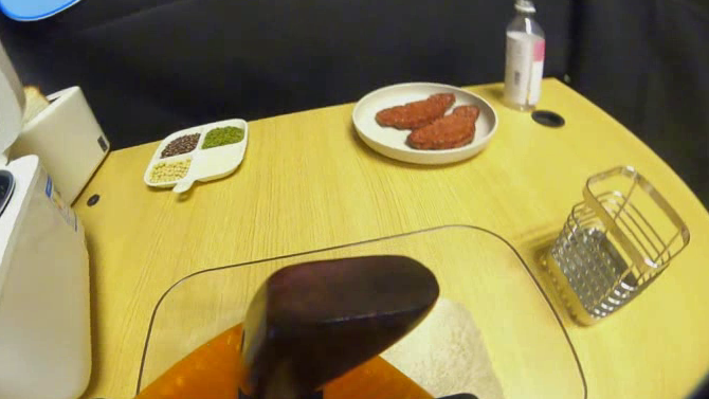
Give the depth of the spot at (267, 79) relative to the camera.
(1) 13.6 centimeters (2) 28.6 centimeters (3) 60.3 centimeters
(3)

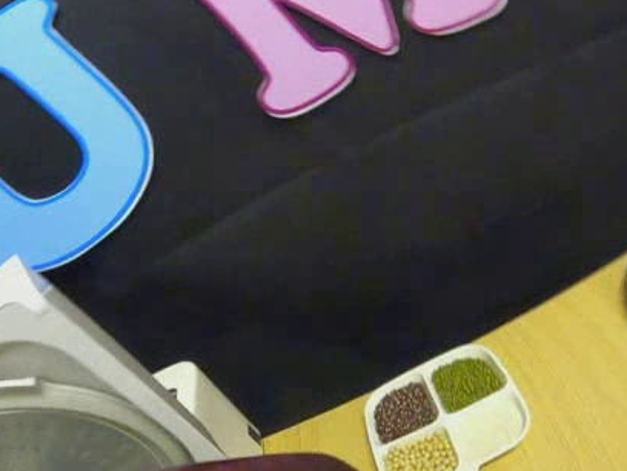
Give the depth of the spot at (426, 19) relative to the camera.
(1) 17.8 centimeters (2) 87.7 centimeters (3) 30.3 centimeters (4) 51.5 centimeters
(4)

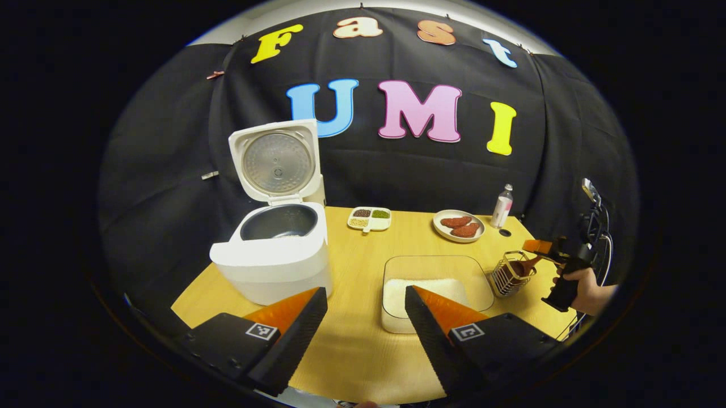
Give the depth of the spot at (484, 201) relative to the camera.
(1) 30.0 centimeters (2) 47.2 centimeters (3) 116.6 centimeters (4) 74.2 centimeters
(4)

